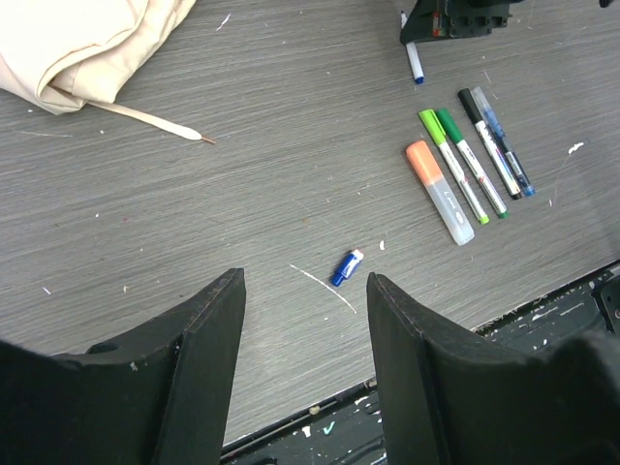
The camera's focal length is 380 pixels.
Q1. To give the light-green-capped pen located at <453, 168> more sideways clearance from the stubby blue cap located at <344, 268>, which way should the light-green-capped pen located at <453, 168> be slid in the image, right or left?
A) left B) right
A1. B

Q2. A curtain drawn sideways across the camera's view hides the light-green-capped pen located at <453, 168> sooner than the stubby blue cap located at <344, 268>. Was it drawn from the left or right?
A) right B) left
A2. A

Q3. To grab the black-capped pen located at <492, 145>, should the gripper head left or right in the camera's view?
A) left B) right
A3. B

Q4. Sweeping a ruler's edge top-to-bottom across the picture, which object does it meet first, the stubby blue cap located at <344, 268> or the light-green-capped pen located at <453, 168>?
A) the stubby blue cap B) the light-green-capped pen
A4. B

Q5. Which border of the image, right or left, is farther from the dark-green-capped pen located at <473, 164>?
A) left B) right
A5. A

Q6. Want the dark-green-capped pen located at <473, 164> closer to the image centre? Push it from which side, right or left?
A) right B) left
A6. A

